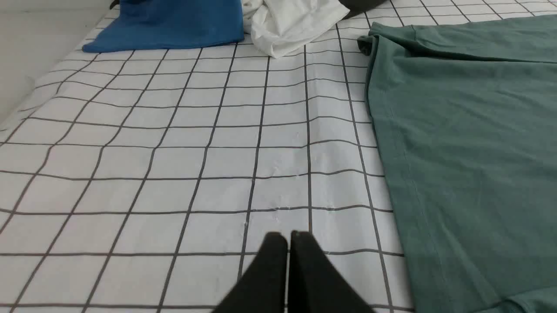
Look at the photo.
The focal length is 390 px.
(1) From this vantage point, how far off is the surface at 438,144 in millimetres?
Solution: 367
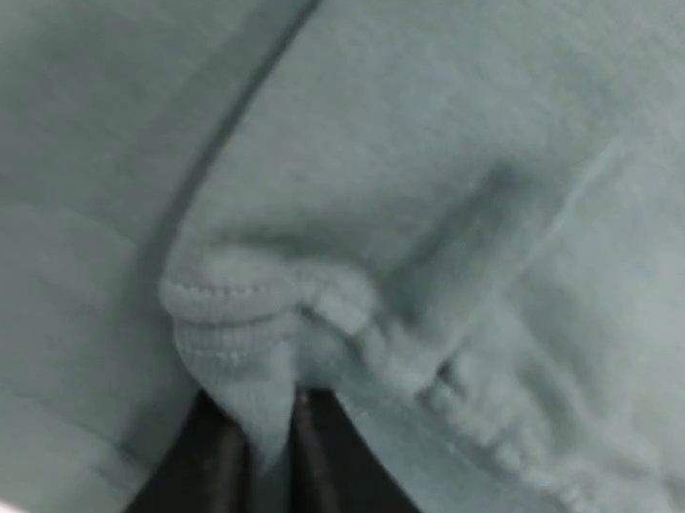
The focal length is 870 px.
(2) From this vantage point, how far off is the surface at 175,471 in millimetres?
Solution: 91
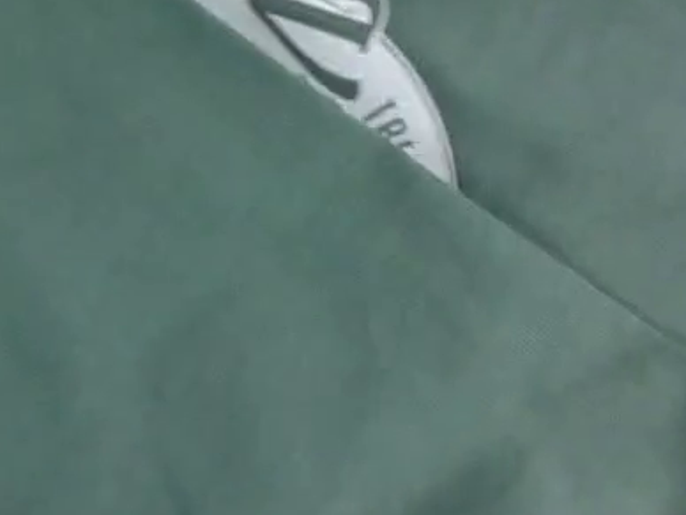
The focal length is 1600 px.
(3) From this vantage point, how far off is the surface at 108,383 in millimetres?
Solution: 255
